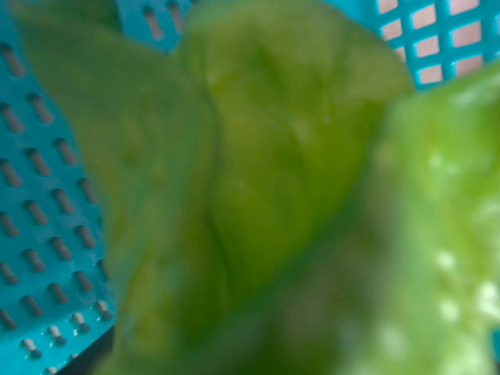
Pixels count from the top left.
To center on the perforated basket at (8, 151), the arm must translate left.
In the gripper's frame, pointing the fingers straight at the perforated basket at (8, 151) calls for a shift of 9.2 cm to the left and 5.6 cm up.
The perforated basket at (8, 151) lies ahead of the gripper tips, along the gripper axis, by 1.5 cm.
